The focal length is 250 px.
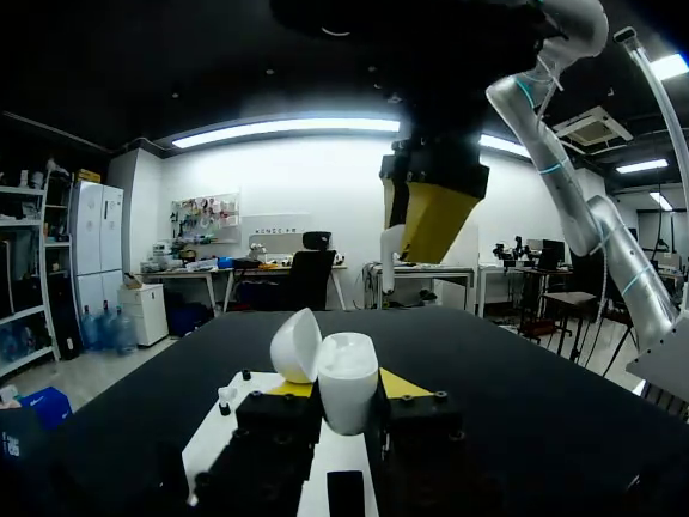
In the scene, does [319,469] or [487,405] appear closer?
[319,469]

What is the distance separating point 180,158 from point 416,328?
13.520 ft

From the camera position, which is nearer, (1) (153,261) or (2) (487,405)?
(2) (487,405)

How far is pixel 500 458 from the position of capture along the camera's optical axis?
0.428 ft

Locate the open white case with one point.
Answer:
(347,376)

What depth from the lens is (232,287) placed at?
2.70m

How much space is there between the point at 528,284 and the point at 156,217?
5374 millimetres

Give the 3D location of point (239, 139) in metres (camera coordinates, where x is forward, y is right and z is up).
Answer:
(3.091, -1.486, 1.711)

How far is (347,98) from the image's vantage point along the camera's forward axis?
2.79m

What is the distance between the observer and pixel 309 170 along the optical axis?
312.1cm

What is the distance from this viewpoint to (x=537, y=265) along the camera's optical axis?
229.3 cm

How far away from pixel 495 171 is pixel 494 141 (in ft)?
2.03

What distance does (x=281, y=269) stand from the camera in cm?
251.1

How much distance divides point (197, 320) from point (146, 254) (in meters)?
1.44

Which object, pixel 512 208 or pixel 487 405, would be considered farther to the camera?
pixel 512 208

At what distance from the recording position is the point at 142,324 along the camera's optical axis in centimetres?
189.5

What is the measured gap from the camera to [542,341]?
2.08m

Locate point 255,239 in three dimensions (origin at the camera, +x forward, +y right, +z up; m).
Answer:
(3.081, -1.135, 0.247)
